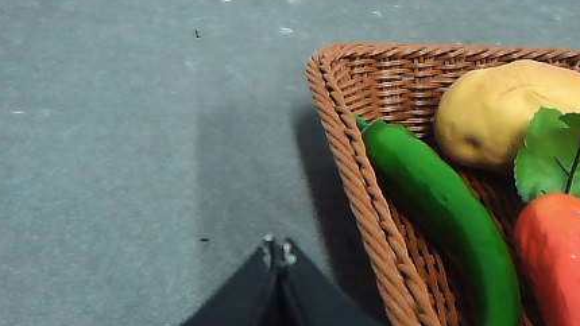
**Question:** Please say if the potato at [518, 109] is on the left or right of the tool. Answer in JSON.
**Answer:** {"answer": "right"}

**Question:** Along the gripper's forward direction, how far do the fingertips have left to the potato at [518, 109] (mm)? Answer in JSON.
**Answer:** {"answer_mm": 182}

